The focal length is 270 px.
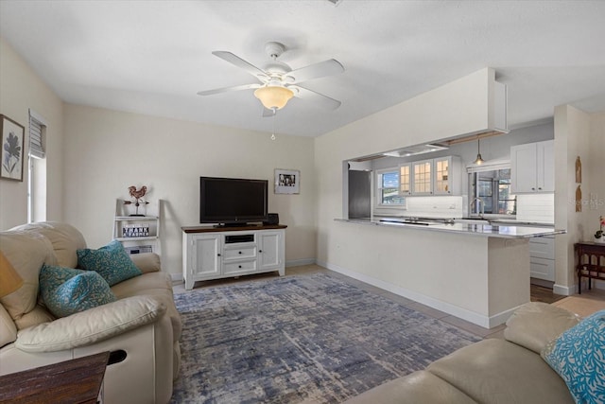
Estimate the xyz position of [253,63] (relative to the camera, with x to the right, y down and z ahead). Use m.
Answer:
(-0.45, -1.27, 2.49)

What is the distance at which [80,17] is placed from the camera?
188 cm

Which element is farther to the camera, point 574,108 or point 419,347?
point 574,108

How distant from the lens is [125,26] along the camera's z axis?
6.44 ft

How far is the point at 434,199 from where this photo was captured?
5.72 metres

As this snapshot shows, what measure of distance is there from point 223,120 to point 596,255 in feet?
18.1

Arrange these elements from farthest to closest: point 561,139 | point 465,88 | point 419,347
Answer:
point 561,139
point 465,88
point 419,347

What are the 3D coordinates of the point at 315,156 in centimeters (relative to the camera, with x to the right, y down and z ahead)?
(25, -89, 536)

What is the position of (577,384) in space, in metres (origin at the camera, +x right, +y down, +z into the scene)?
(0.92, 0.61, 0.91)

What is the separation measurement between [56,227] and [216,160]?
103 inches

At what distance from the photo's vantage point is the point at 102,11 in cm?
182

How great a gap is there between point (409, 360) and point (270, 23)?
266 cm

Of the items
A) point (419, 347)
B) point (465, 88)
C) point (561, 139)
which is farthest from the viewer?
point (561, 139)

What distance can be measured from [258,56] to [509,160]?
4597 mm

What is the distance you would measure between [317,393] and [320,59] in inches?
100

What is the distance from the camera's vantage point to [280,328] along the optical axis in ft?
8.32

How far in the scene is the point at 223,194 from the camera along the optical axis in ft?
13.9

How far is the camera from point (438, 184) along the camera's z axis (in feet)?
17.7

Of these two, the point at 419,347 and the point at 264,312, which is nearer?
the point at 419,347

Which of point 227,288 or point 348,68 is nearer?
point 348,68

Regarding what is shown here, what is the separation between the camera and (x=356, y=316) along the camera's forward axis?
9.21 feet

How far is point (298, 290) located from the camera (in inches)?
142

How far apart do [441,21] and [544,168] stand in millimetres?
3532
